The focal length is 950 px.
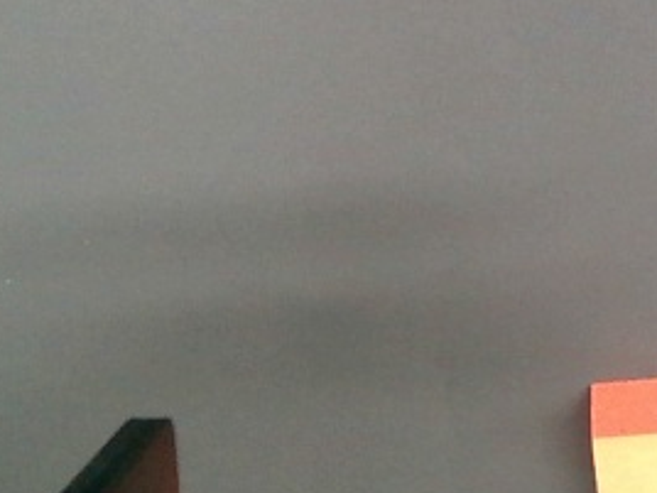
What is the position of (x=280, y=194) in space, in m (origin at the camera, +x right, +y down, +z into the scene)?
(-0.027, -0.031, 0.569)

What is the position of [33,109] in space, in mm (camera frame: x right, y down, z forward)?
(-171, -83, 590)

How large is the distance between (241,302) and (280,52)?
0.510 feet

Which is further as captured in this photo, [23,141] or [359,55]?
[23,141]

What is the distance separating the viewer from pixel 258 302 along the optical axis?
59.6cm

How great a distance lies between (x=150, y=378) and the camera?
24.89 inches

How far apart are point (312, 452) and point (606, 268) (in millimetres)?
219

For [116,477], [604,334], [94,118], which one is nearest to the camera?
[116,477]

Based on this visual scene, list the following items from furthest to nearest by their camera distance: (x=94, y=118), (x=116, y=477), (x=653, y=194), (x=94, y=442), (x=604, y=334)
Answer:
1. (x=94, y=442)
2. (x=94, y=118)
3. (x=604, y=334)
4. (x=653, y=194)
5. (x=116, y=477)

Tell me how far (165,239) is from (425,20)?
0.207 meters

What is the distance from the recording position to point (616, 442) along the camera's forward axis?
50.3 centimetres

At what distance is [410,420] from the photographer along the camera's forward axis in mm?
597

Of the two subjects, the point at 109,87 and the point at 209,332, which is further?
the point at 209,332

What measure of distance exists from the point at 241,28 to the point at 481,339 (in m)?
0.228

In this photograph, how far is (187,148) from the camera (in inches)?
22.58

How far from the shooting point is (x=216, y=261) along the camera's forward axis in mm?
593

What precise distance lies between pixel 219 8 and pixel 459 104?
0.478 feet

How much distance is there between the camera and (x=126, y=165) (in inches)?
23.12

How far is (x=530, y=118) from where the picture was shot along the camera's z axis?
515mm

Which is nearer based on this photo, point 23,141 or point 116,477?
point 116,477

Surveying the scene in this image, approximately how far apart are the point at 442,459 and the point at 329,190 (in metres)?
0.182

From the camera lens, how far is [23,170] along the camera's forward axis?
60.6cm

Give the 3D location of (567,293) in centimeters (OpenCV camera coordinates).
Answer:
(13.8, 2.7, 54.4)
